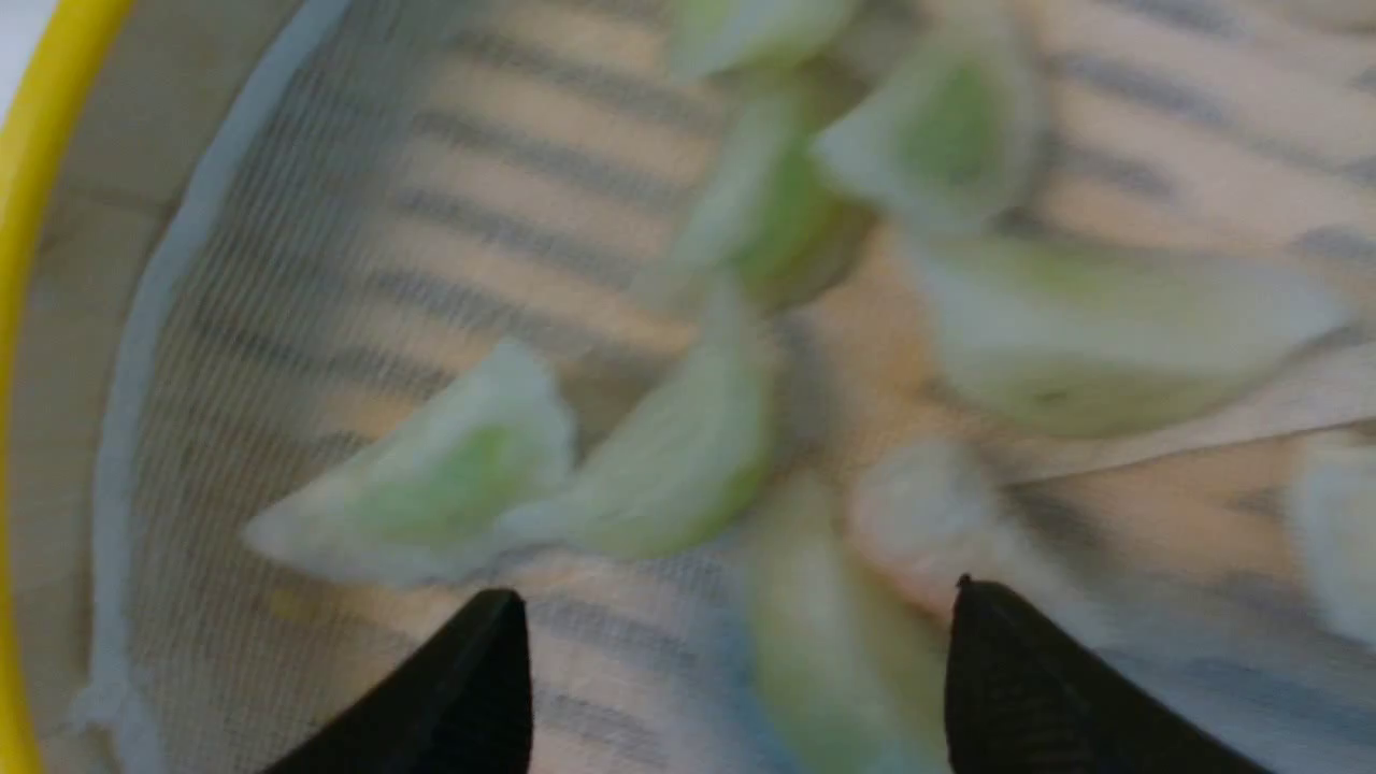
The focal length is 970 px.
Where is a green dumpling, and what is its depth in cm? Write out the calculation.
Location: (823, 633)
Edges: (750, 638), (921, 616)
Size in pixels = sqrt((921 - 750)^2 + (638 - 616)^2) = 172 px
Real size: about 2.5 cm
Depth = focal length * real size / size in pixels = 970 * 2.5 / 172 = 14.1 cm
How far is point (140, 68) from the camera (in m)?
0.119
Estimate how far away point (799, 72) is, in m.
0.136
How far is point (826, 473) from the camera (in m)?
0.142
